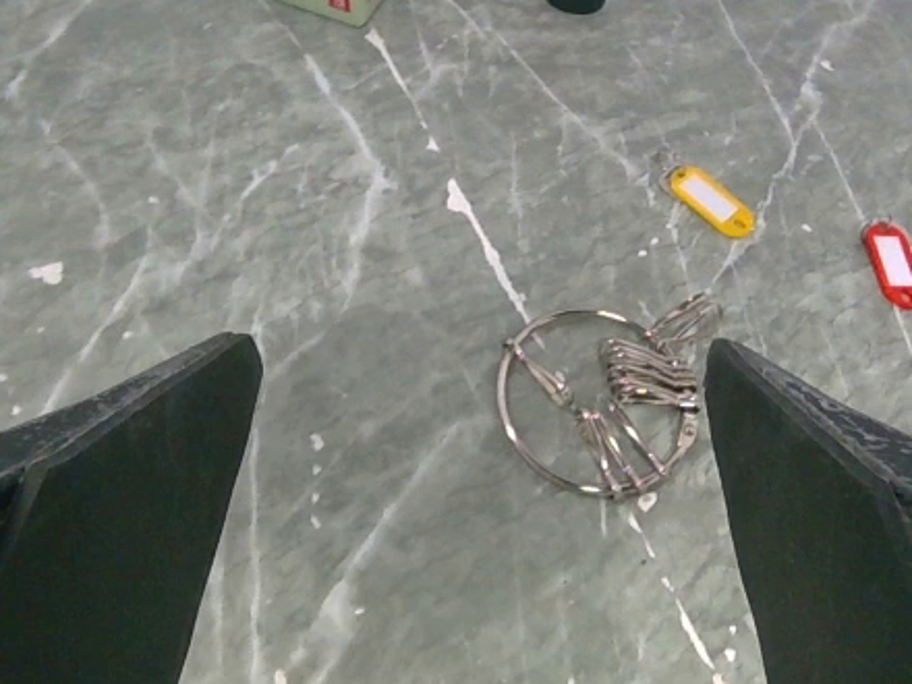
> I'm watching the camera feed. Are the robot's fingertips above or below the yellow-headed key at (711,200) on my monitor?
below
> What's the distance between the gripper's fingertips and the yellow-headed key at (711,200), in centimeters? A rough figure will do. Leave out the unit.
28
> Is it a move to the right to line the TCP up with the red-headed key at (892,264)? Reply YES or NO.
YES
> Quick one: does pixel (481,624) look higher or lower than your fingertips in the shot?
lower
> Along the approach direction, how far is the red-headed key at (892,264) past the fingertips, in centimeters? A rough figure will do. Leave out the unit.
18
